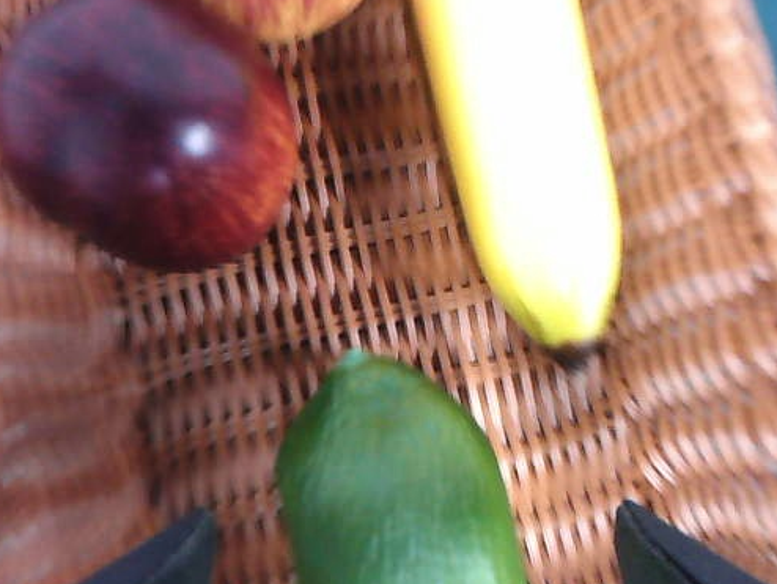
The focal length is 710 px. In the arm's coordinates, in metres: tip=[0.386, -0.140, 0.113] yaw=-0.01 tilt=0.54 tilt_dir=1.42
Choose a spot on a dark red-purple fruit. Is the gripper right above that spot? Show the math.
Dark red-purple fruit: at (143, 125)
Going straight down, the gripper lands at: (414, 518)
Error right in the image ~ -0.056 m
Error up in the image ~ 0.080 m
Image right, in the arm's axes = (cos(yaw), sin(yaw)) = (cos(-0.01), sin(-0.01)) = (1.000, -0.010)
Image up, in the arm's axes = (-sin(yaw), cos(yaw)) = (0.010, 1.000)
Move = error right * image right + error up * image up = -0.056 * (1.000, -0.010) + 0.080 * (0.010, 1.000) = (-0.055, 0.081) m
Goal = tip + move = (0.386, -0.140) + (-0.055, 0.081) = (0.331, -0.059) m
Length of the move = sqrt((-0.055)**2 + 0.081**2) = 0.098 m
Lined up (within 0.02 m)? 0.098 >= 0.02, so no
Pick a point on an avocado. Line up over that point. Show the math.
Avocado: at (405, 548)
Going straight down, the gripper lands at: (414, 518)
Error right in the image ~ -0.002 m
Error up in the image ~ -0.006 m
Image right, in the arm's axes = (cos(yaw), sin(yaw)) = (cos(-0.01), sin(-0.01)) = (1.000, -0.010)
Image up, in the arm's axes = (-sin(yaw), cos(yaw)) = (0.010, 1.000)
Move = error right * image right + error up * image up = -0.002 * (1.000, -0.010) + (-0.006) * (0.010, 1.000) = (-0.002, -0.006) m
Goal = tip + move = (0.386, -0.140) + (-0.002, -0.006) = (0.384, -0.146) m
Length of the move = sqrt((-0.002)**2 + (-0.006)**2) = 0.006 m
Lined up to begin with (within 0.02 m)? 0.006 < 0.02, so yes
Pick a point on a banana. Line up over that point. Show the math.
Banana: at (521, 150)
Going straight down, the gripper lands at: (414, 518)
Error right in the image ~ 0.028 m
Error up in the image ~ 0.088 m
Image right, in the arm's axes = (cos(yaw), sin(yaw)) = (cos(-0.01), sin(-0.01)) = (1.000, -0.010)
Image up, in the arm's axes = (-sin(yaw), cos(yaw)) = (0.010, 1.000)
Move = error right * image right + error up * image up = 0.028 * (1.000, -0.010) + 0.088 * (0.010, 1.000) = (0.029, 0.088) m
Goal = tip + move = (0.386, -0.140) + (0.029, 0.088) = (0.415, -0.052) m
Length of the move = sqrt(0.029**2 + 0.088**2) = 0.093 m
Lined up to begin with (within 0.02 m)? 0.093 >= 0.02, so no
